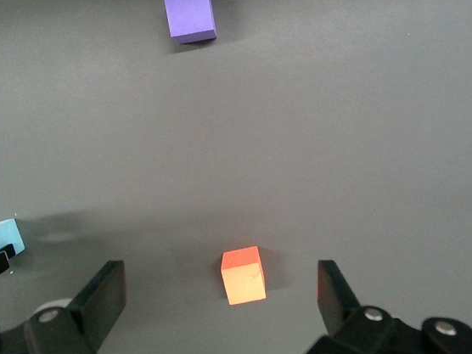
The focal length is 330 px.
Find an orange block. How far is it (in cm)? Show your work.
Location: (244, 275)
Endpoints: (237, 250), (248, 302)
Size in the image = sqrt((248 - 237)^2 + (302 - 250)^2) = 53 px
Actual size ≈ 8.4 cm
Depth = focal length * actual size / size in the image = 330 * 8.4 / 53 = 52.3 cm
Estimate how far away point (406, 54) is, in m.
0.511
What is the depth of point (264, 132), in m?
0.538
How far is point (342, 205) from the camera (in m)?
0.556
